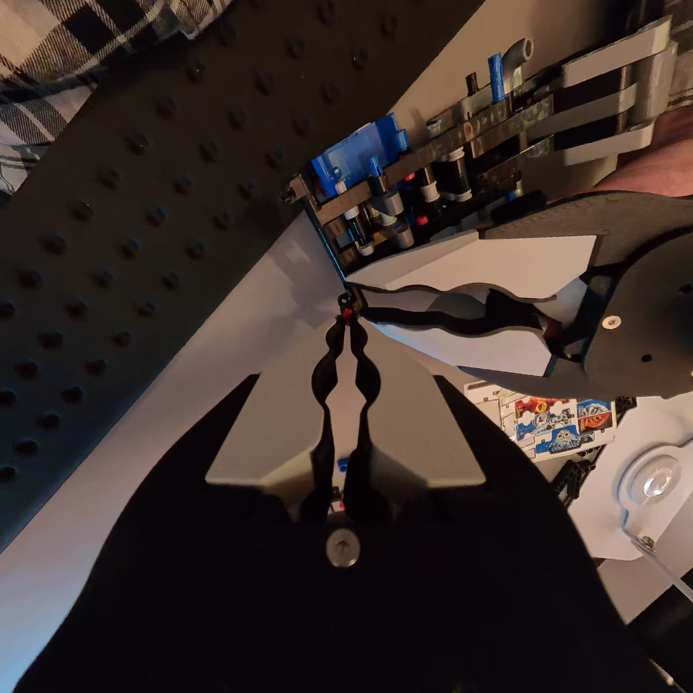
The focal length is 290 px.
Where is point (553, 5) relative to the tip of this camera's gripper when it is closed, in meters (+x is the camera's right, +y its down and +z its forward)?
(0.124, -0.191, 0.023)

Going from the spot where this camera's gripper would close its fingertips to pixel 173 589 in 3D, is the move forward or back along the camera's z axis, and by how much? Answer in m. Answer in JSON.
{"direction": "back", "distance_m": 0.108}

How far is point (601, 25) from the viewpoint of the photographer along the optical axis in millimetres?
184

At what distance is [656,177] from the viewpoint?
12.3 centimetres

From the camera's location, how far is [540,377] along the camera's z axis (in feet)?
0.468

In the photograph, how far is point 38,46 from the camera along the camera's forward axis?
0.094 meters

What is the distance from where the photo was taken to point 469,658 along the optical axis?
0.039 metres

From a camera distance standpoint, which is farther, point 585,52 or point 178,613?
point 585,52

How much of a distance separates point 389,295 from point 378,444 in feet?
0.499

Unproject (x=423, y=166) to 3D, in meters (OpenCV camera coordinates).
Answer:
(0.034, -0.079, 0.128)

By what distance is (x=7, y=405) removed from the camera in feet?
0.524

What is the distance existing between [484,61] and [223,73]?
154 millimetres

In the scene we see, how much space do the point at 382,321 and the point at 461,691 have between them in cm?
12.7

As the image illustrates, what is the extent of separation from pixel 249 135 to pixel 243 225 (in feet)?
0.141

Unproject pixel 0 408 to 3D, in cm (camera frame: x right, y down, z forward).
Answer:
(-19.0, 3.4, 15.9)

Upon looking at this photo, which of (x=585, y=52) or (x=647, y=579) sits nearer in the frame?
(x=585, y=52)

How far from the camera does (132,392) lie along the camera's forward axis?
0.586ft

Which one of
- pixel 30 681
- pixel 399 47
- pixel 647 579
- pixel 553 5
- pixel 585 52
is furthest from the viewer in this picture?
pixel 647 579

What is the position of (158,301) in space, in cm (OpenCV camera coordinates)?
(-10.4, -2.5, 16.1)

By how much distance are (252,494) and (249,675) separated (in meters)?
0.028

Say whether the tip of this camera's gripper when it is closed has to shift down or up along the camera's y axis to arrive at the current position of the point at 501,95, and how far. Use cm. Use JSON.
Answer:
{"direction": "up", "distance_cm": 9.3}

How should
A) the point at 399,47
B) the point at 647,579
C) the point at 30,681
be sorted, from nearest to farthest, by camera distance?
the point at 30,681 < the point at 399,47 < the point at 647,579

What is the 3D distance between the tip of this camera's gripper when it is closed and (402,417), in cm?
8.2

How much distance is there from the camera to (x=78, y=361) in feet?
0.529

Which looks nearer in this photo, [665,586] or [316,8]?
[316,8]

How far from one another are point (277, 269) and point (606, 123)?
17.5 centimetres

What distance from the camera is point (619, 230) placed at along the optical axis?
4.14 inches
